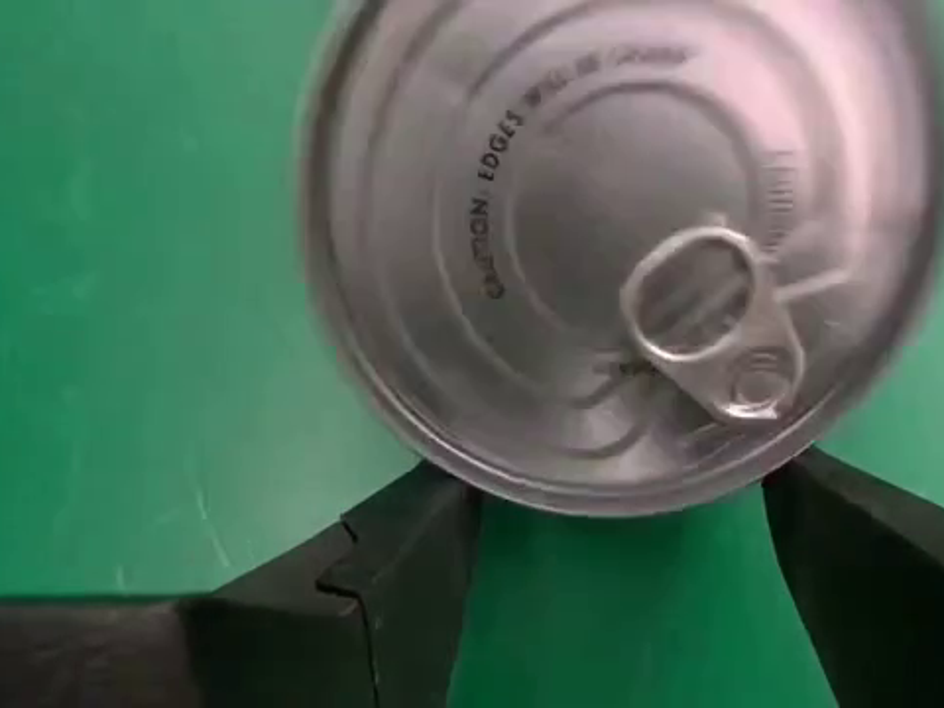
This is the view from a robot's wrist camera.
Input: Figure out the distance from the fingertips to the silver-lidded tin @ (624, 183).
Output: 4.8 cm
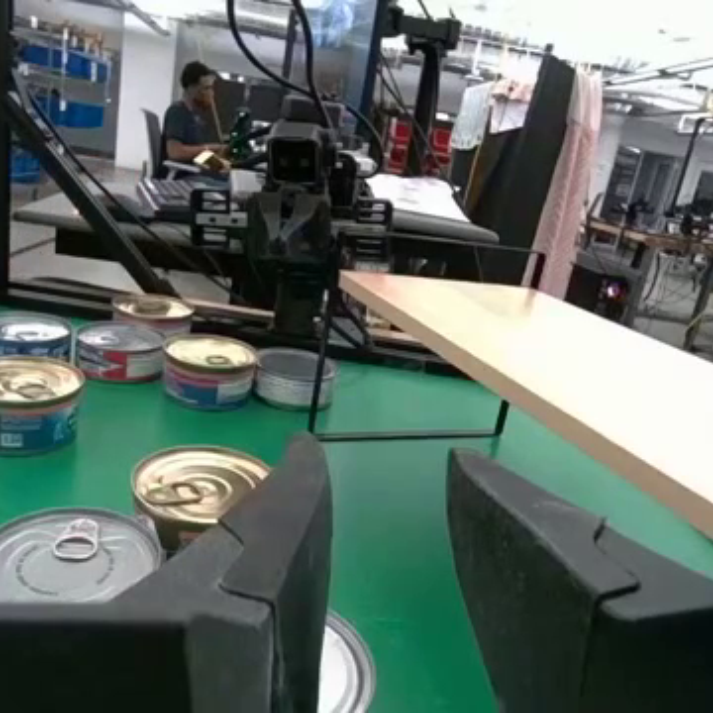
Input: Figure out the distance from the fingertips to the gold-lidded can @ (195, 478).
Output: 28.4 cm
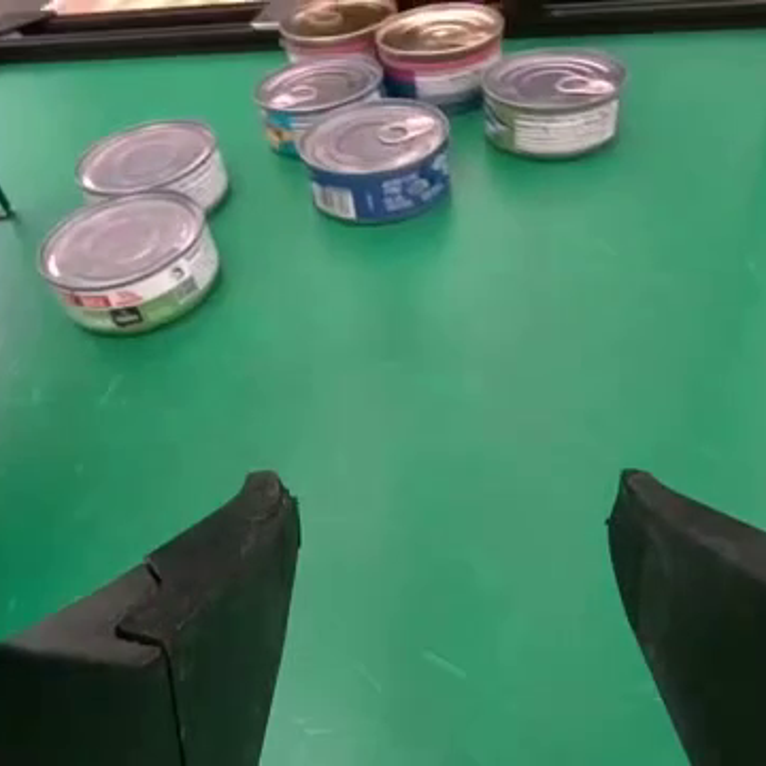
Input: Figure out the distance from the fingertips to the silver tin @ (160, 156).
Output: 36.5 cm
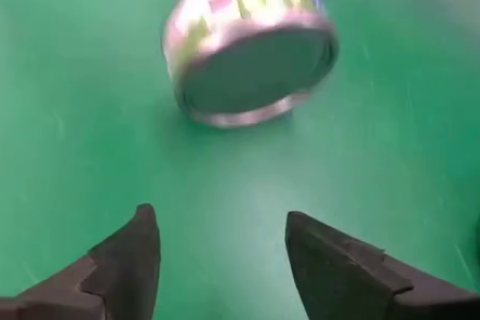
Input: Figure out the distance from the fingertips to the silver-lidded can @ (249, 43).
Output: 8.0 cm
